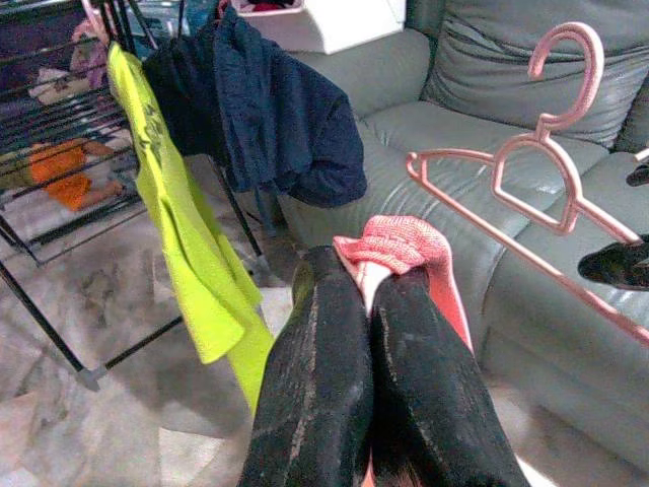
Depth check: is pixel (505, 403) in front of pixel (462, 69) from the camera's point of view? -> yes
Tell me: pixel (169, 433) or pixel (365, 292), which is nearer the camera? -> The nearer one is pixel (365, 292).
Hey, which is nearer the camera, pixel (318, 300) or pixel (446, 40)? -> Pretty sure it's pixel (318, 300).
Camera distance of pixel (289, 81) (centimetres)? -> Maybe 60.6 cm.
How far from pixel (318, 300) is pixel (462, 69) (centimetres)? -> roughly 113.9 cm
